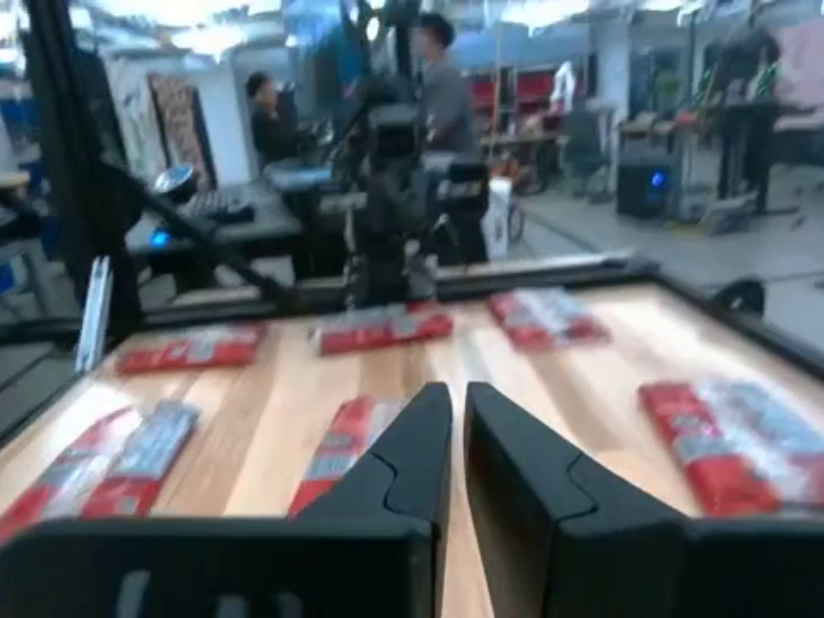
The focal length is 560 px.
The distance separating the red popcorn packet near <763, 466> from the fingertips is 342 millimeters.
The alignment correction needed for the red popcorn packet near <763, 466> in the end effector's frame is 220 millimeters right and 162 millimeters down.
